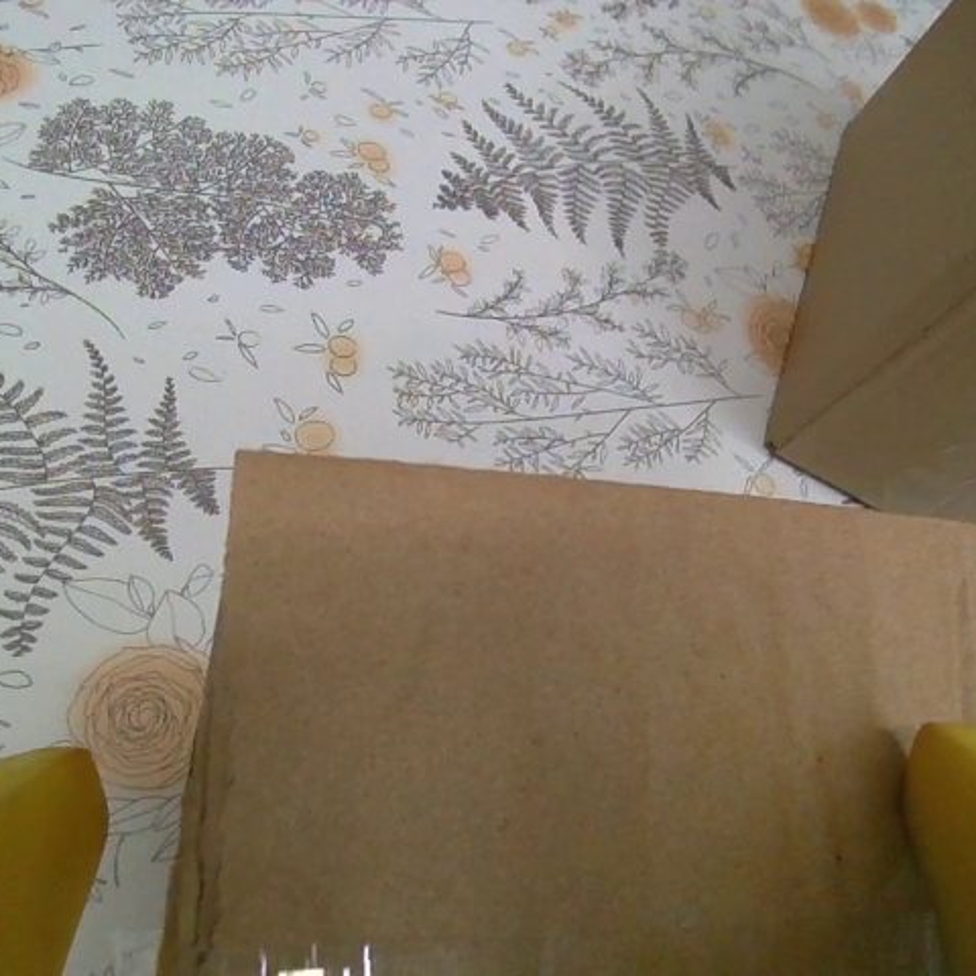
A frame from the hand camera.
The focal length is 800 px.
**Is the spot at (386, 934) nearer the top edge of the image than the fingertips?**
No.

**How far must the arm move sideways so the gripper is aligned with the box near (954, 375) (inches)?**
Laterally, the box near (954, 375) lies away from the gripper tips by 5.9 in to the right.

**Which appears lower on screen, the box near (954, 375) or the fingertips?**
The fingertips are lower in the shot.

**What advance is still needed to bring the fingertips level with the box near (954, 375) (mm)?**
Along where the gripper points, the separation between its tips and the box near (954, 375) is 174 mm.

